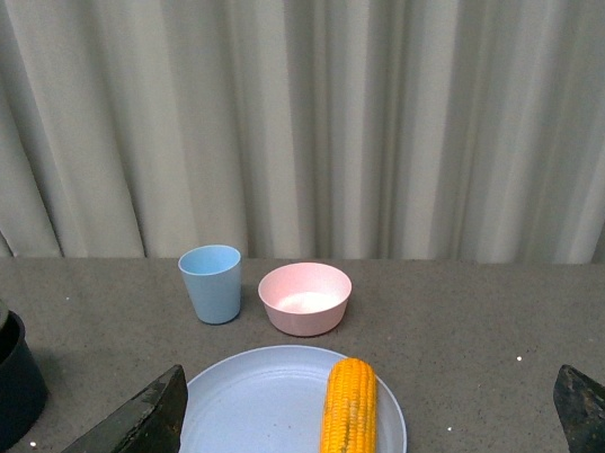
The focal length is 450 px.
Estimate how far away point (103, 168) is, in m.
0.67
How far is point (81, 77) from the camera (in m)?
0.60
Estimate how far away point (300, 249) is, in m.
0.74
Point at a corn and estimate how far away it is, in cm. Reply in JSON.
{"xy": [348, 440], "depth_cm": 37.0}
